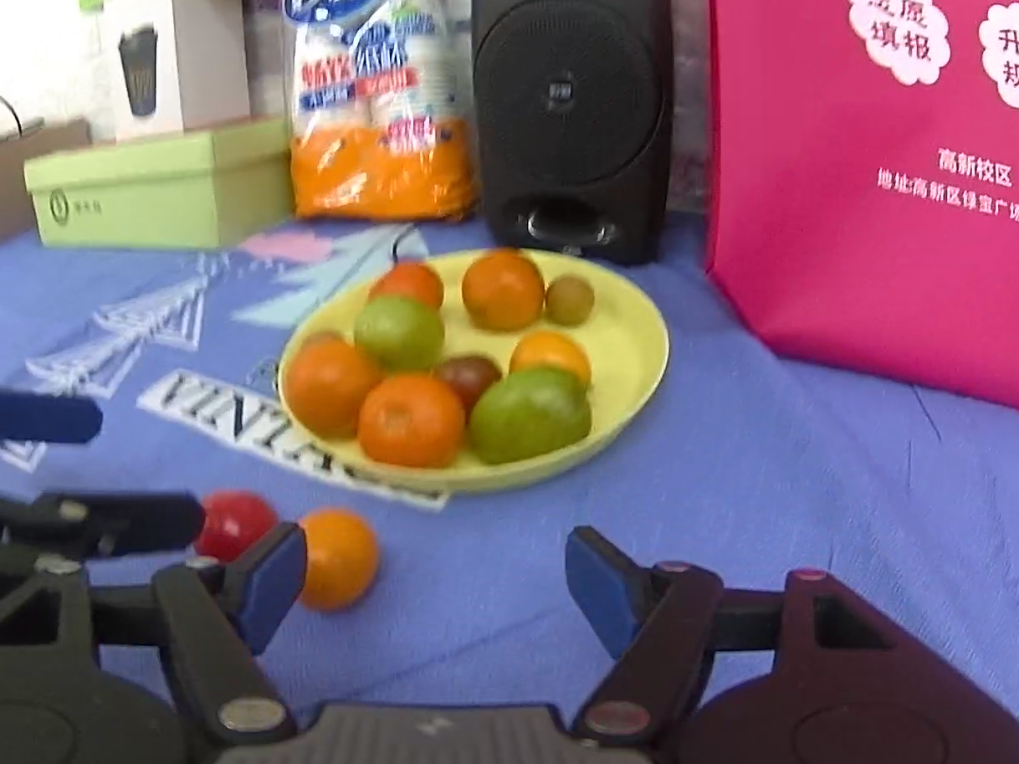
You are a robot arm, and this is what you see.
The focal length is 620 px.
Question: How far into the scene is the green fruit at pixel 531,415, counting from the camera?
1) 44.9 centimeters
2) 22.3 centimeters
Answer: 2)

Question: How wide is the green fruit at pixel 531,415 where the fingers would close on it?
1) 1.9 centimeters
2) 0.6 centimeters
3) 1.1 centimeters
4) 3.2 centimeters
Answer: 4)

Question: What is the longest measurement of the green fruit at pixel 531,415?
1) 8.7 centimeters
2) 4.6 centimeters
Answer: 2)

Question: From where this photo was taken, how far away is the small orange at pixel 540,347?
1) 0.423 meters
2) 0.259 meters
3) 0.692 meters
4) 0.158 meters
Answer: 2)

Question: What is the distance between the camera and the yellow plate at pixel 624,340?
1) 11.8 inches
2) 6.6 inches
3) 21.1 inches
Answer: 1)

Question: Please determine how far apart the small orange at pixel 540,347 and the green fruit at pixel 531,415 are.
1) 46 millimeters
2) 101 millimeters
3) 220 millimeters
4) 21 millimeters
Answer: 1)

